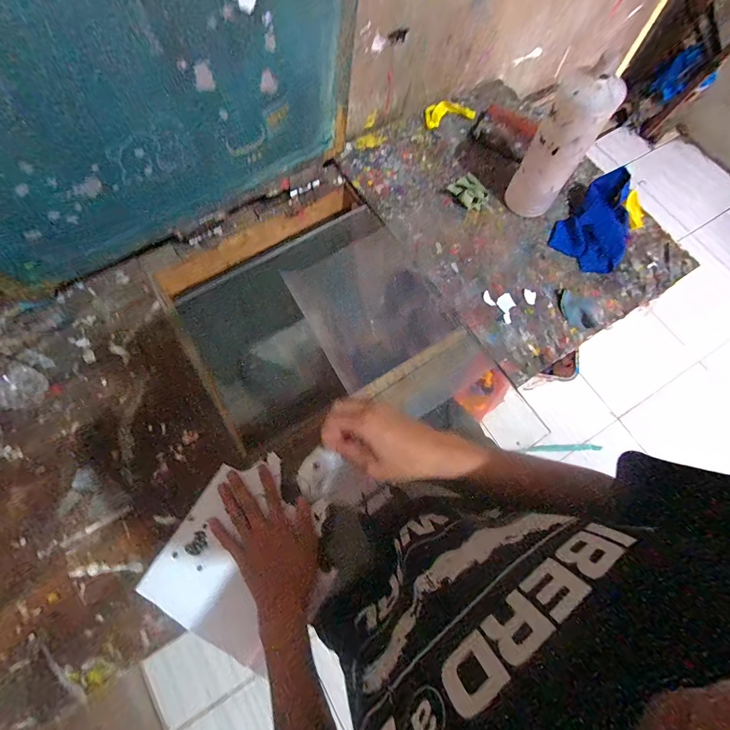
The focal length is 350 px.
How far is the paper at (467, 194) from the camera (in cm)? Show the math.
Opposite edges: (455, 180), (481, 209)
Physical size ~ 7.1 cm
Size in the image = sqrt((481 - 455)**2 + (209 - 180)**2) = 39 px
Depth = focal length * physical size / size in the image = 350 * 7.1 / 39 = 63.7 cm
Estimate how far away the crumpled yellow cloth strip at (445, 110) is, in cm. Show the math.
Opposite edges: (424, 124), (475, 111)
Physical size ~ 10.7 cm
Size in the image = sqrt((475 - 424)**2 + (124 - 111)**2) = 53 px
Depth = focal length * physical size / size in the image = 350 * 10.7 / 53 = 70.7 cm
